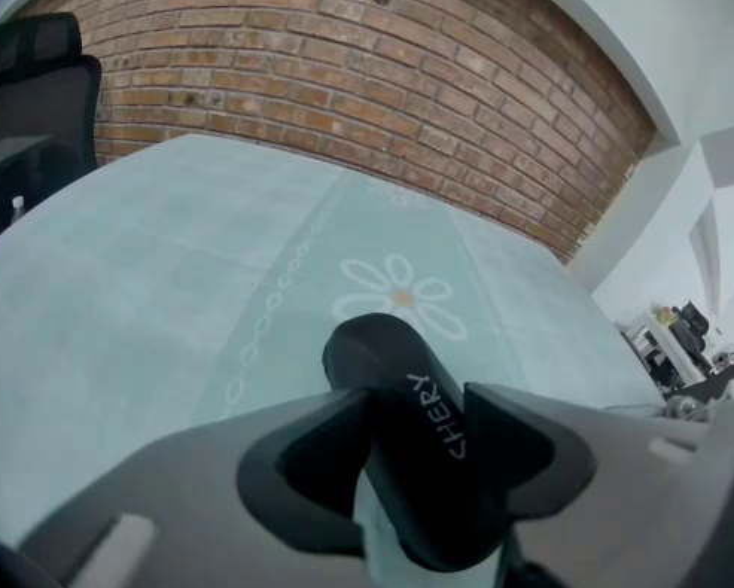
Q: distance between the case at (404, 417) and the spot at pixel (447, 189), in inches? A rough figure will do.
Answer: ~26 inches
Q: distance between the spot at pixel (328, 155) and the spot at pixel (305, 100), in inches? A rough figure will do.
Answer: ~6 inches
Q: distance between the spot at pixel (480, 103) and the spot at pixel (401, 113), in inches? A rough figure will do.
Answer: ~8 inches
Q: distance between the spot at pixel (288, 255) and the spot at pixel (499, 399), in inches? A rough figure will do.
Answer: ~9 inches
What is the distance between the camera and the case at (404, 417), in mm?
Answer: 99 millimeters, roughly.
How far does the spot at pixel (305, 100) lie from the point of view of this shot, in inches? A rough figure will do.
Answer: Estimated at 18 inches.
